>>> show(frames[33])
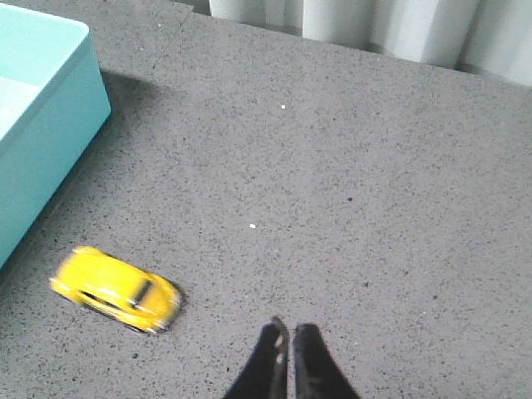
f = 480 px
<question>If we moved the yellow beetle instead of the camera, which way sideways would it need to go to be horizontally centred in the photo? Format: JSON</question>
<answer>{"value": "right"}</answer>
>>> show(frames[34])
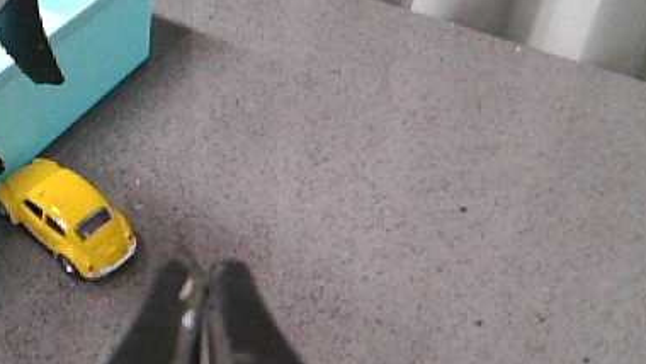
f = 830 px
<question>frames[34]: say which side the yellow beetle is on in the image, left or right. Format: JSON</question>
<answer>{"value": "left"}</answer>
